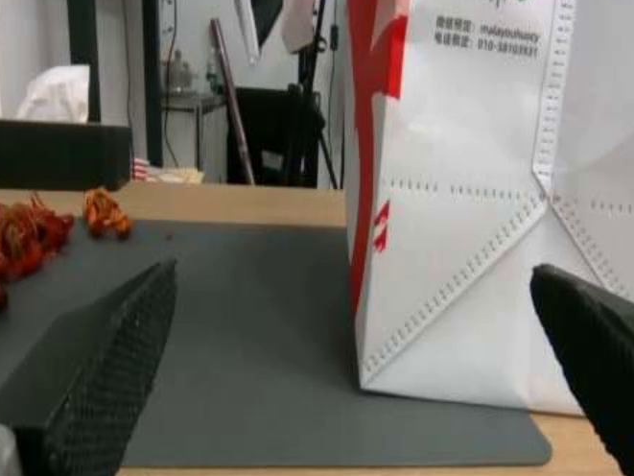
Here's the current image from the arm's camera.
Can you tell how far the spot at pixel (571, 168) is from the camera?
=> 0.255 m.
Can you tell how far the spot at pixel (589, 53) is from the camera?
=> 0.244 m.
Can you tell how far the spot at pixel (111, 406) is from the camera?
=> 0.090 m.
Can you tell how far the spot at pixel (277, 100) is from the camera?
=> 2.750 m.
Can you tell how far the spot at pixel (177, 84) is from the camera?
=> 2.027 m.
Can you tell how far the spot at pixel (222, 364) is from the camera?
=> 0.304 m.
